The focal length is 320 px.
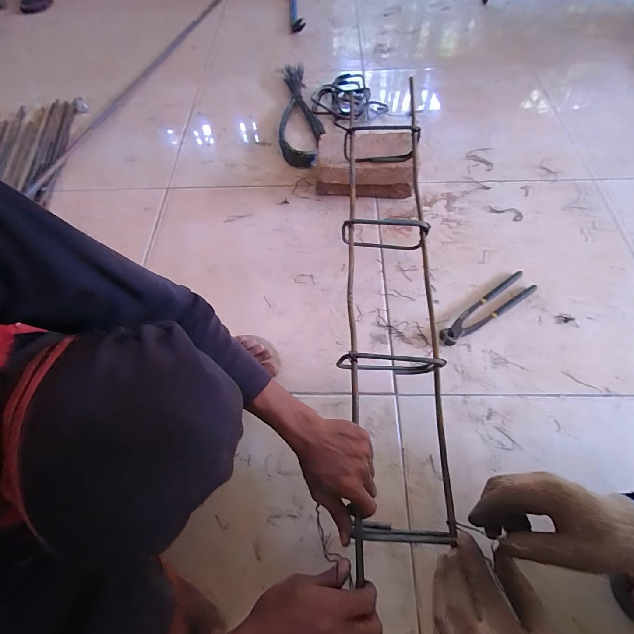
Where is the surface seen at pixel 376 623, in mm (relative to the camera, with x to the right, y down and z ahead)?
(58, 298, 309)

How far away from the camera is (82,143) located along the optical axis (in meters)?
0.809

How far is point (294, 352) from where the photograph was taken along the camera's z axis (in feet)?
1.891

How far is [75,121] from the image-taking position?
2.728 ft

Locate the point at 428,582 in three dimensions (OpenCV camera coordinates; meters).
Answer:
(0.144, 0.345, 0.413)

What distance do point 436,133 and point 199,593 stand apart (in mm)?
1070

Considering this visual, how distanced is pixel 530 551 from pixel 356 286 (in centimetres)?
45.9

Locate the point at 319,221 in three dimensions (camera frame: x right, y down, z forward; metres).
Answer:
(0.005, -0.213, 0.713)

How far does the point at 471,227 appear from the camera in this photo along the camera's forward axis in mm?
700

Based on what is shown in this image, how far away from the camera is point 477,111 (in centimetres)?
90.5

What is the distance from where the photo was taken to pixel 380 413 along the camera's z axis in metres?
0.527

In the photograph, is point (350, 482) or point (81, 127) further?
point (81, 127)

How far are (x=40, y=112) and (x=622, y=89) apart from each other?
1580mm

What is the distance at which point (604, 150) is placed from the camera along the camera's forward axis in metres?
0.776

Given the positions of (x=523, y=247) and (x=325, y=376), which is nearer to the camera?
(x=325, y=376)

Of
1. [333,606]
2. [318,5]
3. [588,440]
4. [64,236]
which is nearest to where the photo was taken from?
[64,236]

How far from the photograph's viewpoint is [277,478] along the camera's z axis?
0.486 m

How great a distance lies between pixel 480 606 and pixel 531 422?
0.306 metres

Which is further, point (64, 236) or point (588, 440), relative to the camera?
point (588, 440)

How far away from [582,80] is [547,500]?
45.00 inches

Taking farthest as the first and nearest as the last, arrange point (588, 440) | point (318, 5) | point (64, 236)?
point (318, 5) > point (588, 440) > point (64, 236)

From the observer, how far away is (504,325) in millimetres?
585

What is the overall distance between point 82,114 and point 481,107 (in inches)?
43.15
